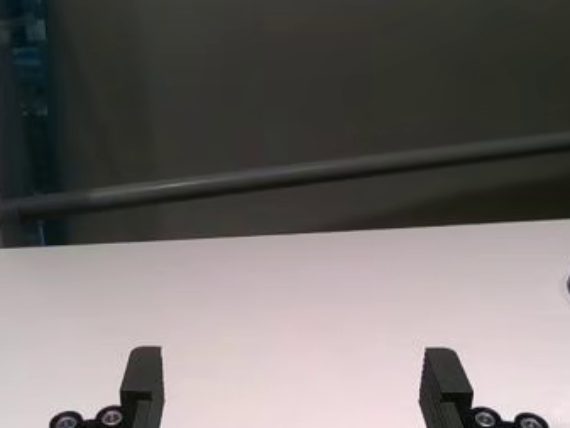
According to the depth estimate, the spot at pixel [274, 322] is 374 millimetres from the camera.
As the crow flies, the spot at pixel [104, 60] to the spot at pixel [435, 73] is 446 millimetres.
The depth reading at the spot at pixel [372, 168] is 739 millimetres.
